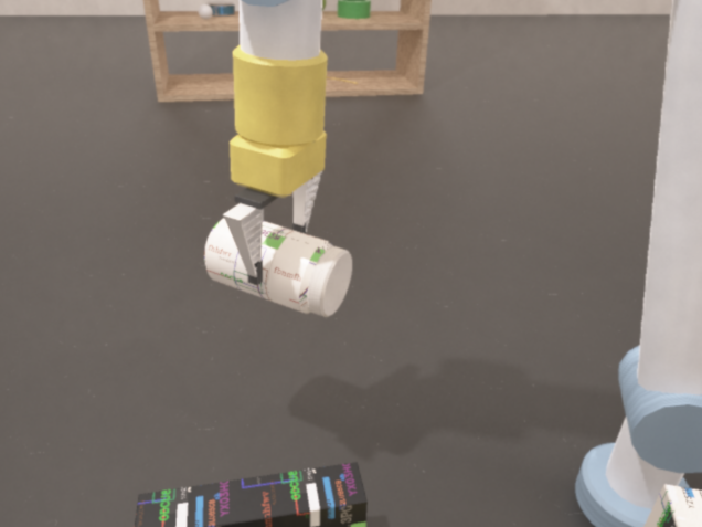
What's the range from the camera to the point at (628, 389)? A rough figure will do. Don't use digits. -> nineteen inches
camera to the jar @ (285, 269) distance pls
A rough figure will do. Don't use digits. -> eighteen inches
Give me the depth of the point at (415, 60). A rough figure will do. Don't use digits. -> seventy-one inches
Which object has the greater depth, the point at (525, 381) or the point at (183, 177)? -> the point at (183, 177)
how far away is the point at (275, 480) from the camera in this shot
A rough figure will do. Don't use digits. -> eighteen inches
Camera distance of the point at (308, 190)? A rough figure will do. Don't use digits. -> twenty inches
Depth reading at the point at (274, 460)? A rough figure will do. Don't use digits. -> twenty-three inches
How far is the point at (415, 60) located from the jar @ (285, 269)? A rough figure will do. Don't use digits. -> fifty-nine inches
